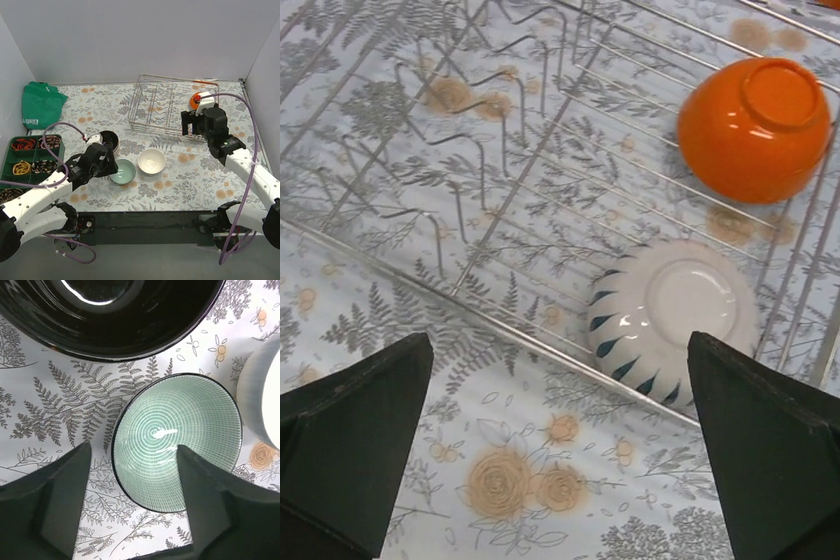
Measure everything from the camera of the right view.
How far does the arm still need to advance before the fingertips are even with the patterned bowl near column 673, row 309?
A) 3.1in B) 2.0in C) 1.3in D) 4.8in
A) 3.1in
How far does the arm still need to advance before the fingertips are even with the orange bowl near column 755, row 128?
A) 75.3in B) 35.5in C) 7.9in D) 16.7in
C) 7.9in
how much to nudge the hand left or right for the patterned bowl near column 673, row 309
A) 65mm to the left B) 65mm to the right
B) 65mm to the right
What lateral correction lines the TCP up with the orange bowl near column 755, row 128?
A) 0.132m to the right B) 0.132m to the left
A) 0.132m to the right
